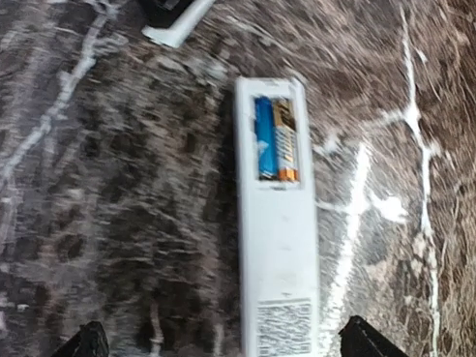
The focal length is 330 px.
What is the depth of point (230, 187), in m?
0.178
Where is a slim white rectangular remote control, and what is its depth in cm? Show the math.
Position in the image: (279, 245)
Endpoints: (239, 224), (315, 221)
Apparent size = sqrt((315 - 239)^2 + (224 - 221)^2) = 76 px
True size ≈ 3.7 cm
Distance from the camera = focal length * true size / apparent size = 330 * 3.7 / 76 = 16.1 cm
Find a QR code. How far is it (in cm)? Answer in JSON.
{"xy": [285, 324], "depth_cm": 14.0}
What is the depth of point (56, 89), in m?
0.189
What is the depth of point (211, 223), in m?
0.173
